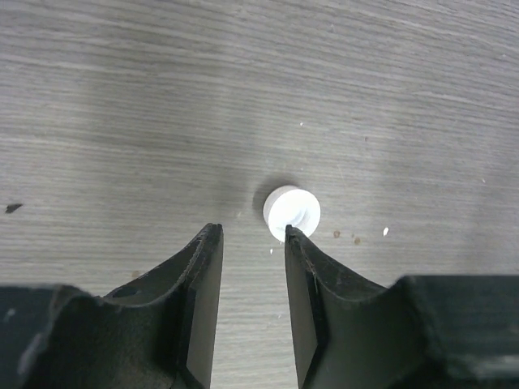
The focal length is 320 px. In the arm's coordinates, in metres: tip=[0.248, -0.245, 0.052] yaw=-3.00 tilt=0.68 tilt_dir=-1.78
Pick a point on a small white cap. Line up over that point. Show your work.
Small white cap: pixel (293, 206)
Going straight down, the gripper lands at: (236, 212)
Gap right in the picture: about 0.031 m
Gap up in the picture: about 0.005 m
Picture right, in the arm's axes = (cos(yaw), sin(yaw)) = (cos(-3.00), sin(-3.00)) = (-0.990, -0.141)
Picture up, in the arm's axes = (-sin(yaw), cos(yaw)) = (0.141, -0.990)
Move = gap right * picture right + gap up * picture up = 0.031 * (-0.990, -0.141) + 0.005 * (0.141, -0.990) = (-0.030, -0.009) m
New position = tip + move = (0.248, -0.245) + (-0.030, -0.009) = (0.218, -0.254) m
Length of the move = sqrt((-0.030)^2 + (-0.009)^2) = 0.031 m
Lined up to begin with (within 0.02 m)? 0.031 >= 0.02, so no
